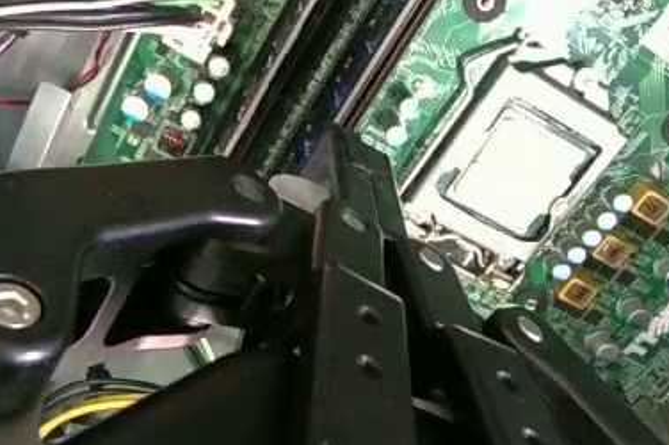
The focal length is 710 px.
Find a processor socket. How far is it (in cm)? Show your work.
Location: (529, 145)
Opposite edges: (463, 238), (567, 91)
Span in pixels = sqrt((567 - 463)^2 + (238 - 91)^2) = 180 px
Physical span ≈ 5.5 cm
Depth = focal length * physical span / span in pixels = 710 * 5.5 / 180 = 21.7 cm
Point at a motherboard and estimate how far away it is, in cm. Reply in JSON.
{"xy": [595, 47], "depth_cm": 20.4}
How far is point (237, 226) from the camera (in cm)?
11.2
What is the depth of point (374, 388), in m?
0.08
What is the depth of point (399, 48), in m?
0.20
